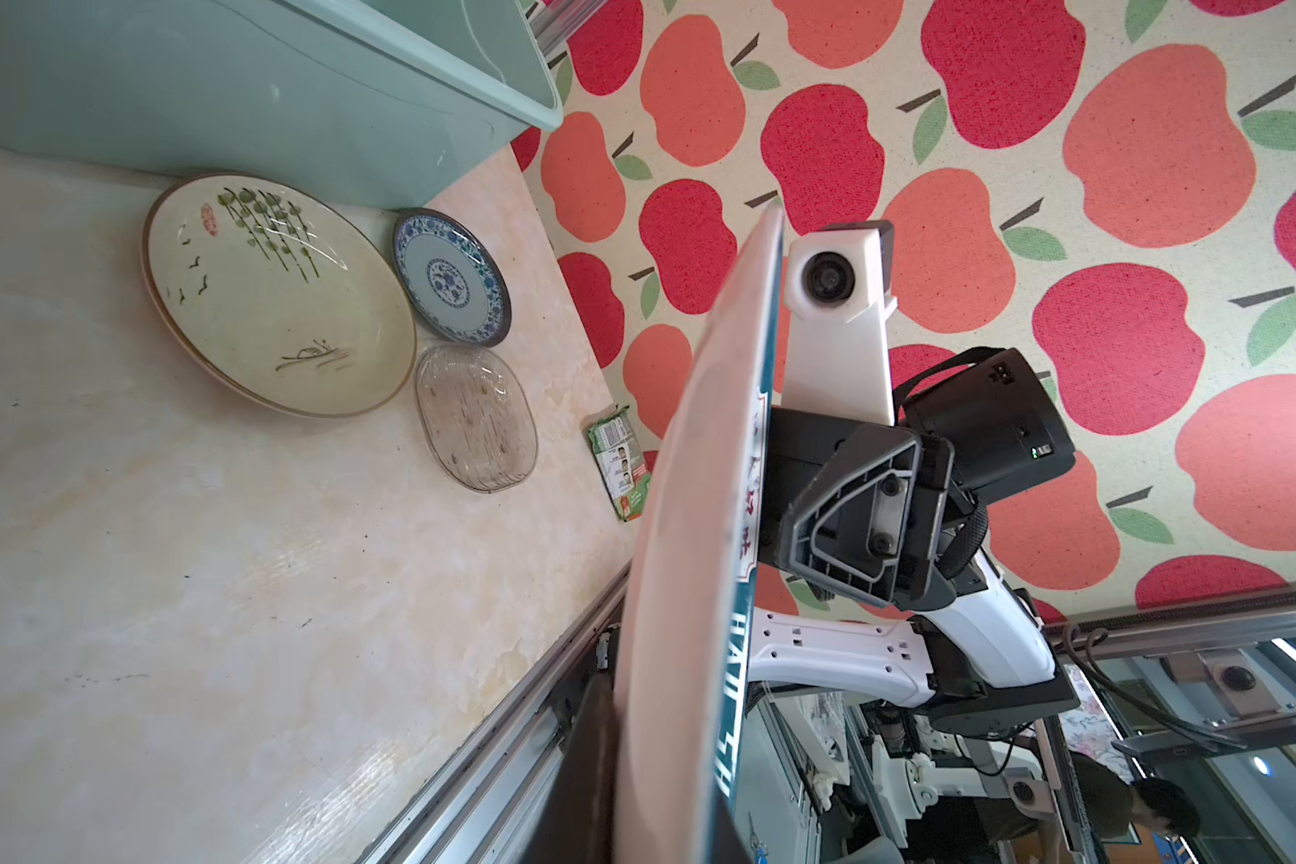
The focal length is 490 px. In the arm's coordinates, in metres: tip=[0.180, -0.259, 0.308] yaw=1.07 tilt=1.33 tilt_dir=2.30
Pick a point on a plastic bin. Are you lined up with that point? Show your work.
Plastic bin: at (356, 99)
Going straight down, the gripper lands at: (120, 795)
Offset right in the image ≈ -0.092 m (measured parallel to the ground, though from here the point appears right of the landing spot)
Offset up in the image ≈ 0.347 m
Image right, in the arm's axes = (cos(yaw), sin(yaw)) = (cos(1.07), sin(1.07)) = (0.480, 0.877)
Image up, in the arm's axes = (-sin(yaw), cos(yaw)) = (-0.877, 0.480)
Move = offset right × image right + offset up × image up = -0.092 × (0.480, 0.877) + 0.347 × (-0.877, 0.480) = (-0.348, 0.086) m
Target = tip + move = (0.180, -0.259) + (-0.348, 0.086) = (-0.168, -0.173) m
Length of the move = √((-0.348)² + 0.086²) = 0.358 m
Lined up (within 0.02 m)? 0.358 ≥ 0.02, so no
